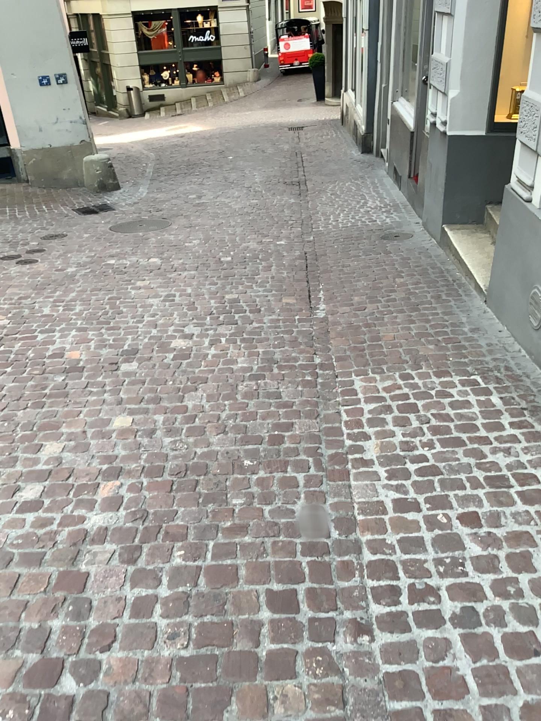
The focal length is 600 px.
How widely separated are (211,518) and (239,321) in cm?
203

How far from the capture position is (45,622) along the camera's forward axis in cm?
181

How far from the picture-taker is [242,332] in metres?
3.90

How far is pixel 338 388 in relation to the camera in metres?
3.11

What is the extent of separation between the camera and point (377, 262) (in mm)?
4992

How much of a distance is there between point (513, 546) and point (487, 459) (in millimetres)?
504

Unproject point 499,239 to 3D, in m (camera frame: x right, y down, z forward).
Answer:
(1.42, -0.70, 3.72)

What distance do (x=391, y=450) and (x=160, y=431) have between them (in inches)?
42.0

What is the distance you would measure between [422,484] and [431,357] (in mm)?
1151

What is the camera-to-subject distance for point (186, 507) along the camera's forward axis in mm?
2297

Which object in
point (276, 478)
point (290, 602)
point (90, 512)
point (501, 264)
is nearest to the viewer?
point (290, 602)

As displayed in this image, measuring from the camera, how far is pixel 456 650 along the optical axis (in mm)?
1658

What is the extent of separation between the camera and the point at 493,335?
3.51 metres

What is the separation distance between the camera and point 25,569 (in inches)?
79.0

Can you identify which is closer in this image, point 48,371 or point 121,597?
point 121,597

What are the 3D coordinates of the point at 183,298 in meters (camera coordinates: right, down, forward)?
(-0.65, -0.41, 4.53)

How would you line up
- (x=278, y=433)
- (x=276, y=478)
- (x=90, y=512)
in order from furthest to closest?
(x=278, y=433)
(x=276, y=478)
(x=90, y=512)

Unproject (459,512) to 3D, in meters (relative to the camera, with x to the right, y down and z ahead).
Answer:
(0.68, 0.58, 2.16)

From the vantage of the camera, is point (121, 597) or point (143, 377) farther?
point (143, 377)

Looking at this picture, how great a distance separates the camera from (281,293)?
14.8ft

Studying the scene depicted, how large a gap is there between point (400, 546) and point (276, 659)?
0.60m

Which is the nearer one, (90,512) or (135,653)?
(135,653)

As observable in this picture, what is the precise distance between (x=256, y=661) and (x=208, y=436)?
4.01 feet
